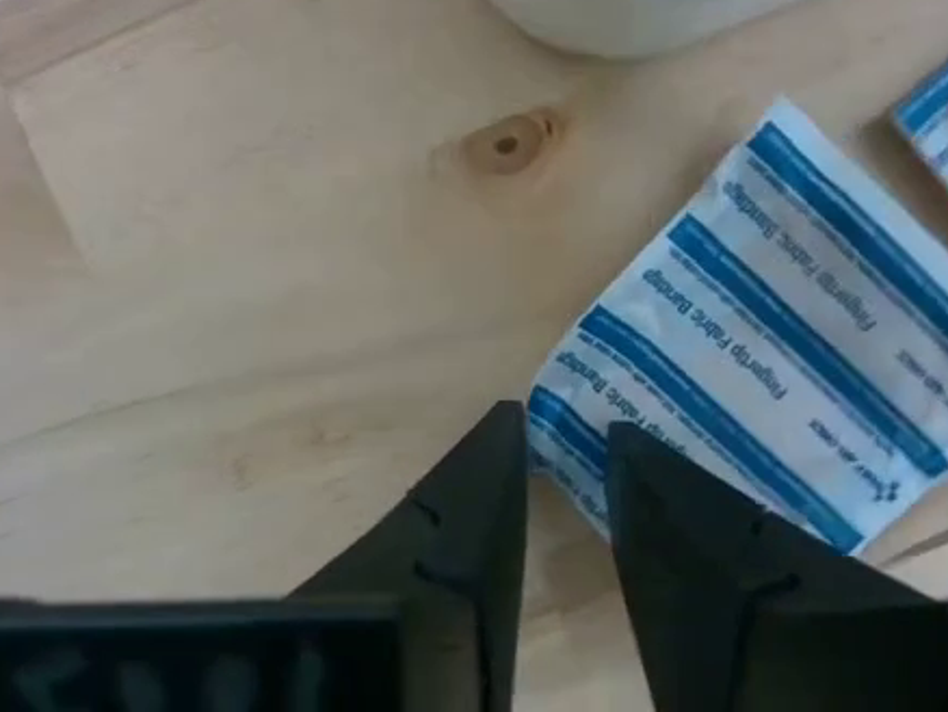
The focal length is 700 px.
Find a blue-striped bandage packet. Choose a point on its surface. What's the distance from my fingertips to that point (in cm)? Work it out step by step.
Where the fingertips would meet: pixel (566, 452), depth ≈ 11.0 cm
Blue-striped bandage packet: pixel (795, 340), depth ≈ 10.3 cm
Ahead = object depth − fingertip depth = 10.3 − 11.0 = -0.7 cm
Right of the fingertips ≈ 3.3 cm
Down from the fingertips ≈ -1.8 cm
Straight-line distance = √(ahead² + right² + down²) = √((-0.7)² + 3.3² + (-1.8)²) = 3.8 cm
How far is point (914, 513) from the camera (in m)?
0.111
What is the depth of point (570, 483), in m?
0.109
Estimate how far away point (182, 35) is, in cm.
10.2
